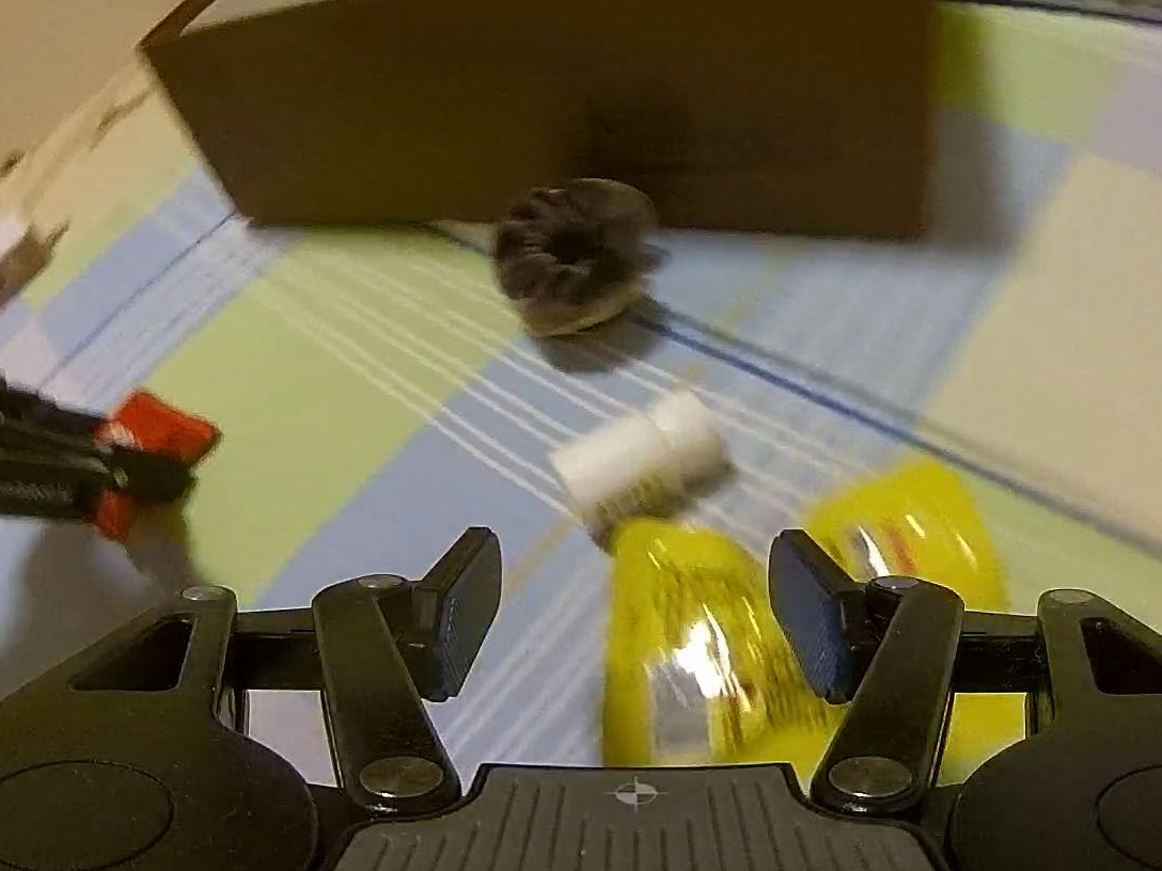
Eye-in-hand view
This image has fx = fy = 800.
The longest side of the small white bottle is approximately 5 centimeters.
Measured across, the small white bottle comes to 3 centimeters.
